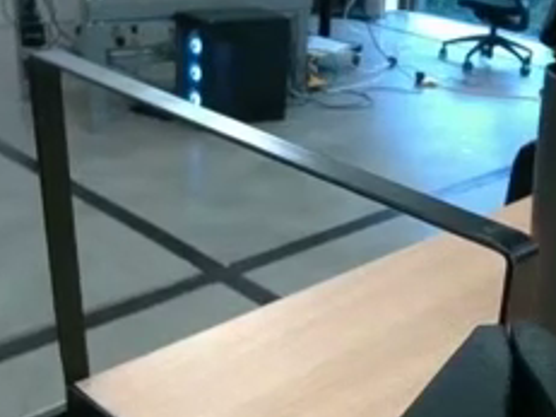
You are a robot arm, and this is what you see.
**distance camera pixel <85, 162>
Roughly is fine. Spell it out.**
Three hundred twenty-one centimetres.

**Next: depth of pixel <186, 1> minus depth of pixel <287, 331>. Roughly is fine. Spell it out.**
Three hundred fourteen centimetres.

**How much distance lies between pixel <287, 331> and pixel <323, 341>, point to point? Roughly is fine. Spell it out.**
Two centimetres.

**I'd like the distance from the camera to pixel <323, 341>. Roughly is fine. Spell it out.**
Thirty-seven centimetres.

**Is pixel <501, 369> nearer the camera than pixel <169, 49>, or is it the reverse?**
Pixel <501, 369>.

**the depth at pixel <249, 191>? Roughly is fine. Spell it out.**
Two hundred ninety-eight centimetres.

